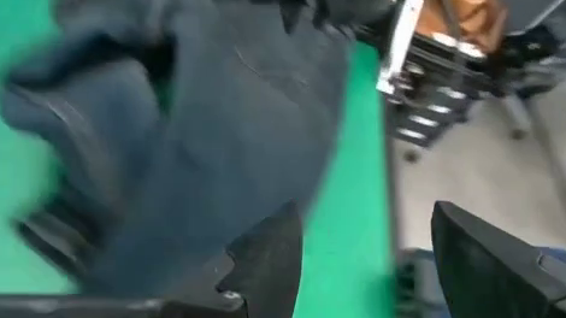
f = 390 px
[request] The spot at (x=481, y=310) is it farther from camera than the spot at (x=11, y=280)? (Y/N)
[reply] N
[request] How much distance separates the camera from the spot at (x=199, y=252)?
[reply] 338 millimeters
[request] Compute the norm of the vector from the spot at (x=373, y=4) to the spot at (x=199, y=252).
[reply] 276 millimeters
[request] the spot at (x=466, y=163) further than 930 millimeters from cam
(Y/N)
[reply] Y
